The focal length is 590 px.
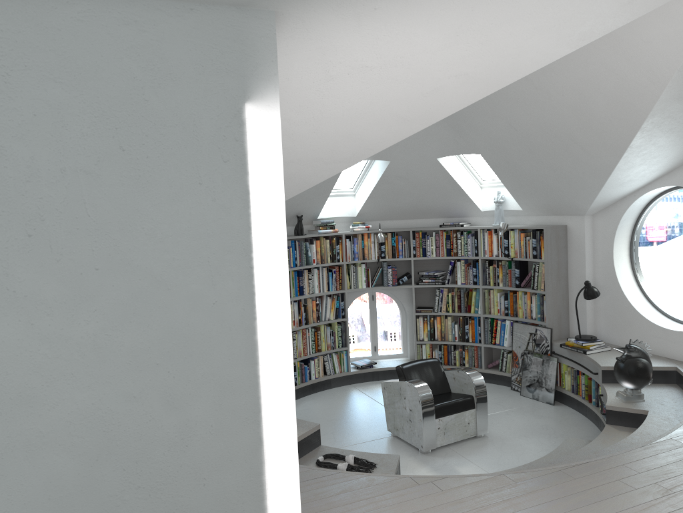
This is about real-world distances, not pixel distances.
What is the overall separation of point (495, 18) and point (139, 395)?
8.03 feet

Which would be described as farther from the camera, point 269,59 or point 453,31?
point 453,31

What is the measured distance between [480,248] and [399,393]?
2548mm

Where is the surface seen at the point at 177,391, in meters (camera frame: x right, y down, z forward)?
(-0.70, 0.65, 2.50)

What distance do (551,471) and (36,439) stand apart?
117 inches

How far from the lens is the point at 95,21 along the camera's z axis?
7.62 feet

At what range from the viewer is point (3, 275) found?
2.23 metres

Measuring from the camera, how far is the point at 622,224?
659 cm

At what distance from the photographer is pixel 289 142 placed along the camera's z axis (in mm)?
3766

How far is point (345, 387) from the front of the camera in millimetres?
7849

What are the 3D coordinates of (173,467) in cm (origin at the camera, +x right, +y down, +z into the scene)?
(-71, 97, 251)

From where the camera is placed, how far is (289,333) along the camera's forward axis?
2691mm

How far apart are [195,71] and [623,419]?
15.7 ft

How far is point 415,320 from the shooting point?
26.4 ft

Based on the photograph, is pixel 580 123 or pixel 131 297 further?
pixel 580 123

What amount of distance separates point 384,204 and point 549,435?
349 cm

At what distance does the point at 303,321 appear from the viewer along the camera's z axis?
7.59 meters

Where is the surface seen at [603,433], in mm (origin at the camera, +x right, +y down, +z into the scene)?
(2275, 1688, 5124)

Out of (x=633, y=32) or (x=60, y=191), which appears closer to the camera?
(x=60, y=191)

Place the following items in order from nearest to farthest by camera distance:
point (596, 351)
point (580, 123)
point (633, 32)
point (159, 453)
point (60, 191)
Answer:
point (60, 191) → point (159, 453) → point (633, 32) → point (580, 123) → point (596, 351)

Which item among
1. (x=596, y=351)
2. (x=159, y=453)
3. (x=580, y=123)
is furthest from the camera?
(x=596, y=351)

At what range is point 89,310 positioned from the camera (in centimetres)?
235

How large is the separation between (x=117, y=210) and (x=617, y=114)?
13.0 feet
